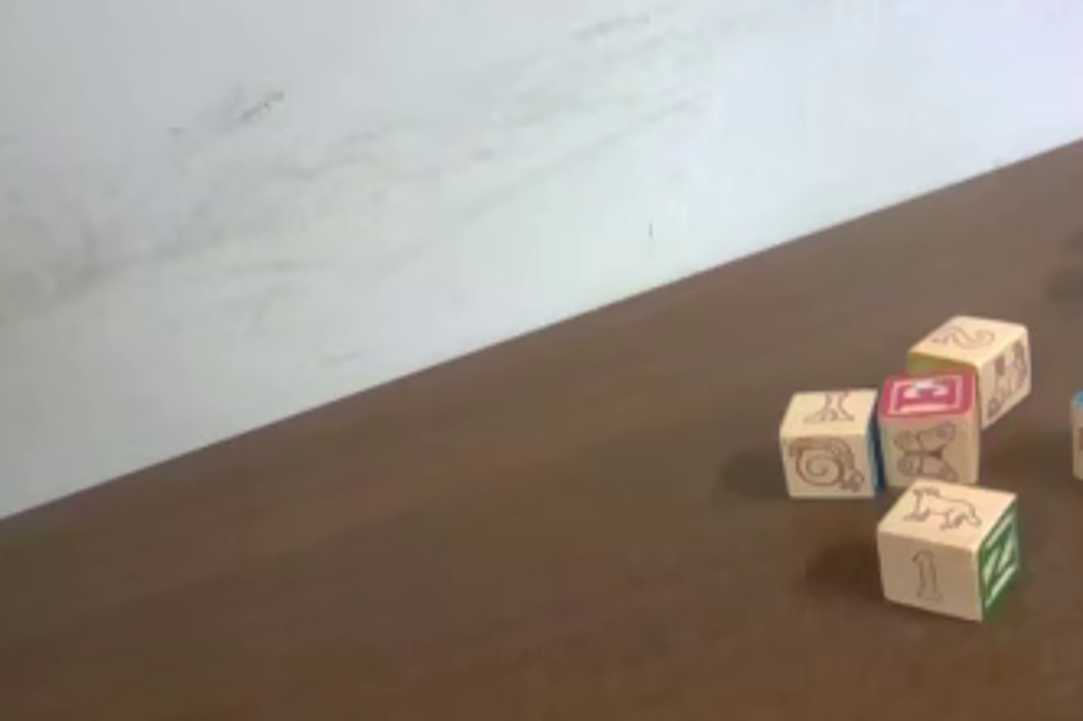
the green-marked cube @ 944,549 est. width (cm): 4.4
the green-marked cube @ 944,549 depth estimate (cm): 31.3
